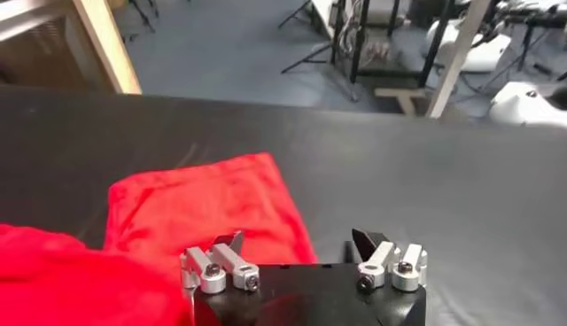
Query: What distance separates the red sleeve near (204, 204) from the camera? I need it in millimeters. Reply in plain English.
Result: The depth of the red sleeve near (204, 204) is 245 millimeters.
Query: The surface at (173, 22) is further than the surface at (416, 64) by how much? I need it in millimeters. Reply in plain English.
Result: Compared with the surface at (416, 64), the surface at (173, 22) is farther from the lens by 647 millimeters.
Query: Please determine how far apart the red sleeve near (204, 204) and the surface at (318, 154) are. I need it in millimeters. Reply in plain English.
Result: The straight-line distance between the red sleeve near (204, 204) and the surface at (318, 154) is 125 millimeters.
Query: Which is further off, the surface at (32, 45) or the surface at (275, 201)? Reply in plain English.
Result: Measured from the camera, the farther of the surface at (32, 45) and the surface at (275, 201) is the surface at (32, 45).
